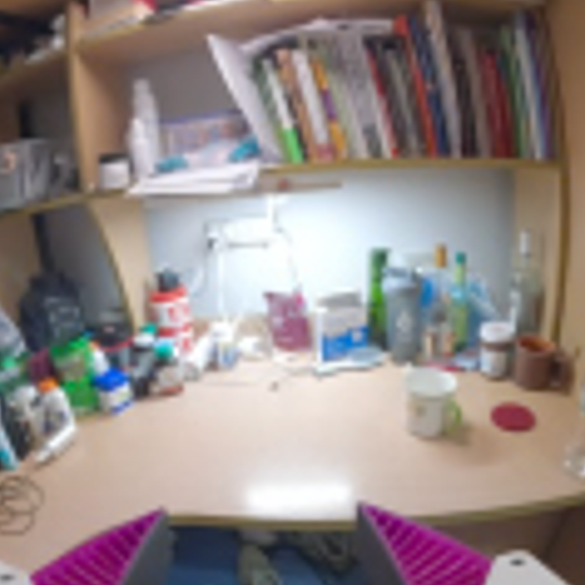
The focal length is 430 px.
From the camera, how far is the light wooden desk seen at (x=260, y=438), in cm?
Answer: 75
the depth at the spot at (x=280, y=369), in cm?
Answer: 101
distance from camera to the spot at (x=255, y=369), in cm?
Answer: 102
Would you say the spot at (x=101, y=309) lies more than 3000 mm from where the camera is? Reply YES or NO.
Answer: NO
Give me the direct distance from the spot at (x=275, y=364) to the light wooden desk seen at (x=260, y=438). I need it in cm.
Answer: 30
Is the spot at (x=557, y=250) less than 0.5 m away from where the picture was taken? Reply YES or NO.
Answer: NO
